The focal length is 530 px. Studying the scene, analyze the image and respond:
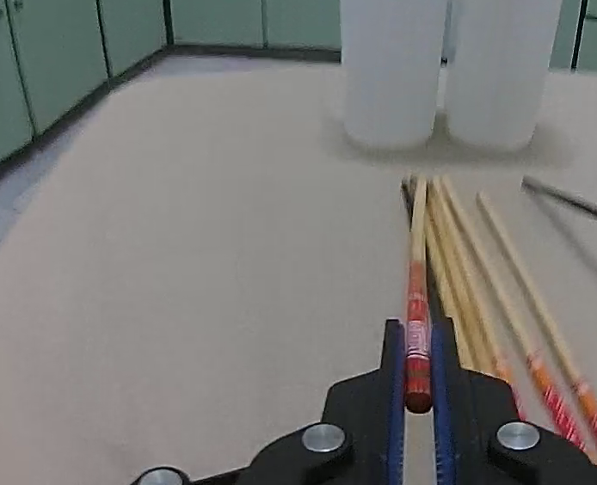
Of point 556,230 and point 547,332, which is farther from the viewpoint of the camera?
point 556,230

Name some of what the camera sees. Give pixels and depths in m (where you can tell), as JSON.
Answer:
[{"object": "beige table", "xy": [142, 302], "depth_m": 0.259}, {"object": "wooden chopstick", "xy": [417, 293]}, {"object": "tubs", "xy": [493, 60], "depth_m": 0.315}]

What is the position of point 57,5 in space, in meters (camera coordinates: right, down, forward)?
(-0.827, -0.728, 1.471)

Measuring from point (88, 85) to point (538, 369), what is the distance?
1852 millimetres

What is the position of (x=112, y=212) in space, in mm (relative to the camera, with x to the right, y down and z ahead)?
(-121, -17, 325)

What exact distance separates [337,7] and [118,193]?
172.5cm

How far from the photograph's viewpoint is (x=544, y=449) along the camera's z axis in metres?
0.068

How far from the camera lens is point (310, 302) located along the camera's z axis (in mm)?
253

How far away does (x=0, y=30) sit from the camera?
1.273 m

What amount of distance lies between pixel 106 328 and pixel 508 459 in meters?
0.218

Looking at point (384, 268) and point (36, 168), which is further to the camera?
point (36, 168)

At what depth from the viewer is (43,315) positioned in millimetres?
255

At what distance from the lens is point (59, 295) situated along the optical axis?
0.267m

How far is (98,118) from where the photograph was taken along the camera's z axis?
442 mm

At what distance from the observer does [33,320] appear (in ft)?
0.827

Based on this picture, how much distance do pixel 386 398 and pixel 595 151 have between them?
0.343 m

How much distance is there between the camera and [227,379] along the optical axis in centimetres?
21.9

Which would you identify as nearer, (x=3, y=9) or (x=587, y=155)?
(x=587, y=155)
